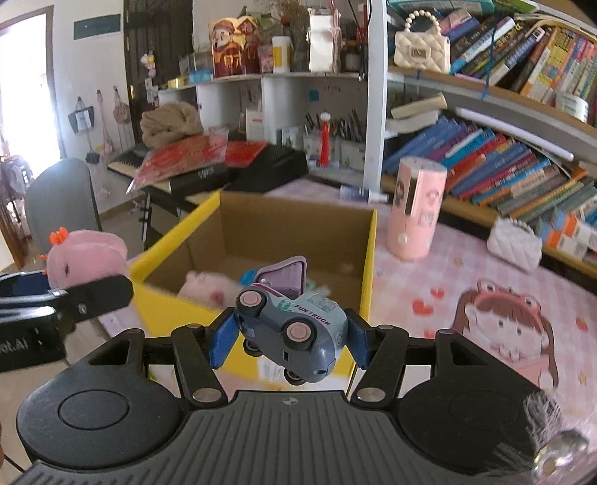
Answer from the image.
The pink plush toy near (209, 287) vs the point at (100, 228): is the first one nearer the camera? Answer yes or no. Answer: yes
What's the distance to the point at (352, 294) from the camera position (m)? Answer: 0.395 meters
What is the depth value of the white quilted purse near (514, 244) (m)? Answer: 0.409 meters
